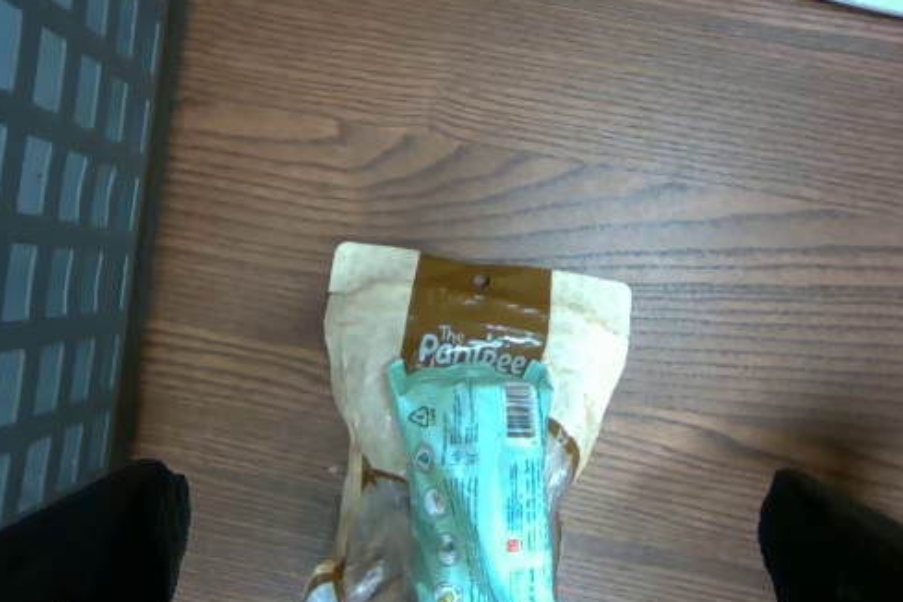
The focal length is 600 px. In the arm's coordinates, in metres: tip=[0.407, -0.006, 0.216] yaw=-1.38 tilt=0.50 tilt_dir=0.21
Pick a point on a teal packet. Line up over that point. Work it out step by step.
Teal packet: at (471, 409)
Going straight down, the gripper lands at: (467, 373)
Error right in the image ≈ 0.001 m
Error up in the image ≈ -0.015 m
Image right, in the arm's axes = (cos(yaw), sin(yaw)) = (cos(-1.38), sin(-1.38)) = (0.190, -0.982)
Image up, in the arm's axes = (-sin(yaw), cos(yaw)) = (0.982, 0.190)
Move = error right × image right + error up × image up = 0.001 × (0.190, -0.982) + (-0.015) × (0.982, 0.190) = (-0.015, -0.004) m
New position = tip + move = (0.407, -0.006) + (-0.015, -0.004) = (0.392, -0.010) m
Length of the move = √((-0.015)² + (-0.004)²) = 0.016 m
Already lined up (within 0.02 m)? 0.016 < 0.02, so yes
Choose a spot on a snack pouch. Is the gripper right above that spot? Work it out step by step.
Snack pouch: at (484, 327)
Going straight down, the gripper lands at: (467, 373)
Error right in the image ≈ 0.008 m
Error up in the image ≈ 0.021 m
Image right, in the arm's axes = (cos(yaw), sin(yaw)) = (cos(-1.38), sin(-1.38)) = (0.190, -0.982)
Image up, in the arm's axes = (-sin(yaw), cos(yaw)) = (0.982, 0.190)
Move = error right × image right + error up × image up = 0.008 × (0.190, -0.982) + 0.021 × (0.982, 0.190) = (0.022, -0.004) m
New position = tip + move = (0.407, -0.006) + (0.022, -0.004) = (0.429, -0.010) m
Length of the move = √(0.022² + (-0.004)²) = 0.022 m
Lined up (within 0.02 m)? 0.022 ≥ 0.02, so no
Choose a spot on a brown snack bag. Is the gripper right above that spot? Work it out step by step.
Brown snack bag: at (431, 311)
Going straight down, the gripper lands at: (467, 373)
Error right in the image ≈ -0.018 m
Error up in the image ≈ 0.028 m
Image right, in the arm's axes = (cos(yaw), sin(yaw)) = (cos(-1.38), sin(-1.38)) = (0.190, -0.982)
Image up, in the arm's axes = (-sin(yaw), cos(yaw)) = (0.982, 0.190)
Move = error right × image right + error up × image up = -0.018 × (0.190, -0.982) + 0.028 × (0.982, 0.190) = (0.024, 0.023) m
New position = tip + move = (0.407, -0.006) + (0.024, 0.023) = (0.431, 0.017) m
Length of the move = √(0.024² + 0.023²) = 0.033 m
Lined up (within 0.02 m)? 0.033 ≥ 0.02, so no
